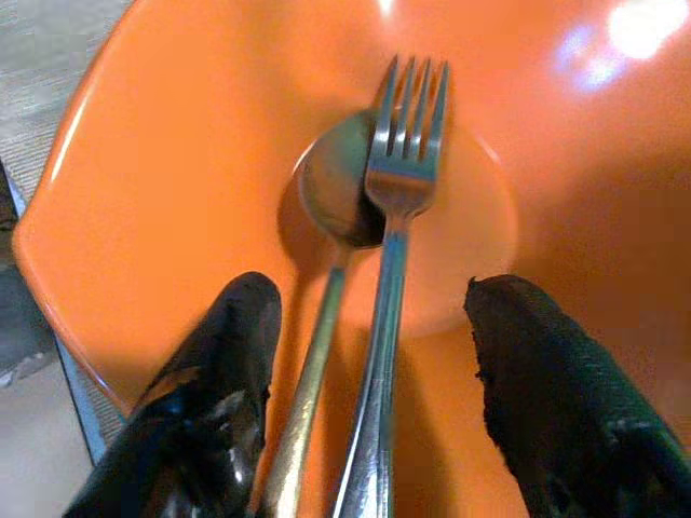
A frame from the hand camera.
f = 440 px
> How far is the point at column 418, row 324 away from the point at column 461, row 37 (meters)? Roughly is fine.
0.09 m.
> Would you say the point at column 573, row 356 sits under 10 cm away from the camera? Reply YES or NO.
YES.
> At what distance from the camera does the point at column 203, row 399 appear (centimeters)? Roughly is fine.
6 cm.
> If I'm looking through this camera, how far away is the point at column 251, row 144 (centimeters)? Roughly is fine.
14 cm.
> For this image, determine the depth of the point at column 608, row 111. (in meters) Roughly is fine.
0.13 m.
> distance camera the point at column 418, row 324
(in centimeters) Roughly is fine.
14 cm.
